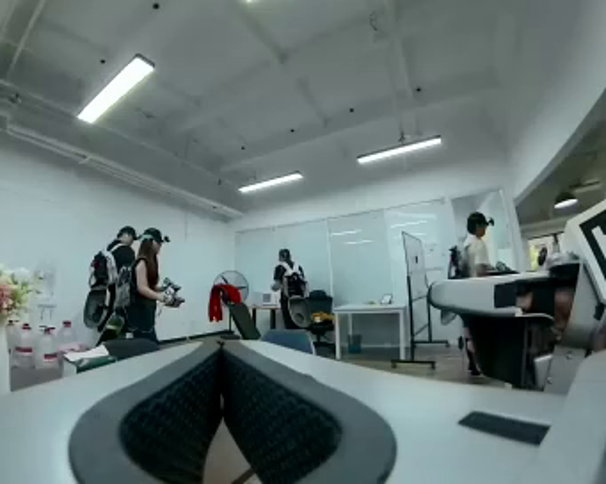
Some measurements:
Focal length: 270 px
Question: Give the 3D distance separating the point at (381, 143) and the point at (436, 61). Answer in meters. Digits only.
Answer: 1.93

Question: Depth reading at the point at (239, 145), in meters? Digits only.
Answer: 4.69

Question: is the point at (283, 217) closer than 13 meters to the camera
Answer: Yes.

